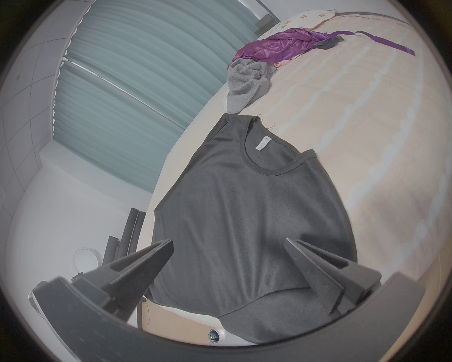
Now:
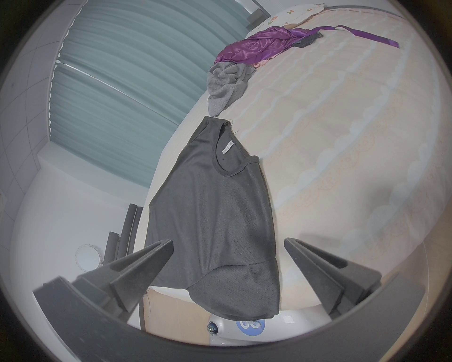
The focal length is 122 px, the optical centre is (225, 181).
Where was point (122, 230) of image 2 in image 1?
[122, 235]
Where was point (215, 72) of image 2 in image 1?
[237, 67]
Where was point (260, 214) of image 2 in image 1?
[332, 219]
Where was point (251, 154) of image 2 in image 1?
[301, 149]
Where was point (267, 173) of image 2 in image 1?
[328, 170]
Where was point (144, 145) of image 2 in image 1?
[148, 149]
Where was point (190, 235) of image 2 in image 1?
[218, 250]
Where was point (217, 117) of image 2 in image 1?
[240, 114]
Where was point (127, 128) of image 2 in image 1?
[131, 130]
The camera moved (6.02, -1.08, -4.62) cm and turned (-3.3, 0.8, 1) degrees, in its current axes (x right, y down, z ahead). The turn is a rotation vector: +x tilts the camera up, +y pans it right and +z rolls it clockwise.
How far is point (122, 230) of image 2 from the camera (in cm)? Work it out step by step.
Same point in image 1: (122, 235)
Lens distortion: too large to triangulate
Estimated depth: about 166.0 cm
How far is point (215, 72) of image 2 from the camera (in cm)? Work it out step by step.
Same point in image 1: (237, 67)
Lens distortion: too large to triangulate
Estimated depth: about 32.4 cm
